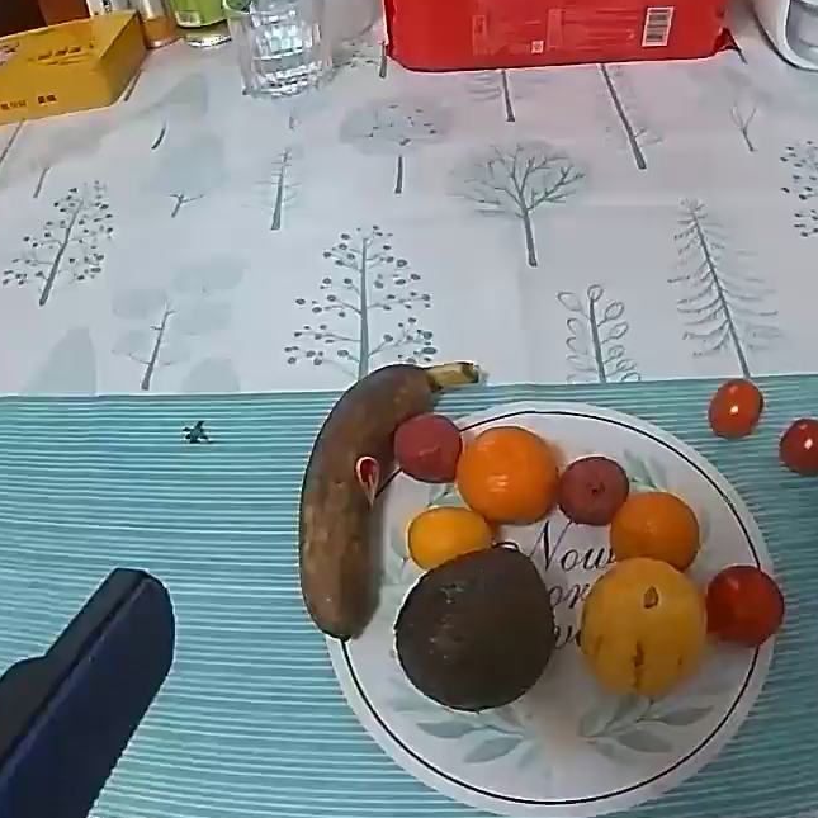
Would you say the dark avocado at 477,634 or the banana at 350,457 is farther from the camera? The farther one is the banana.
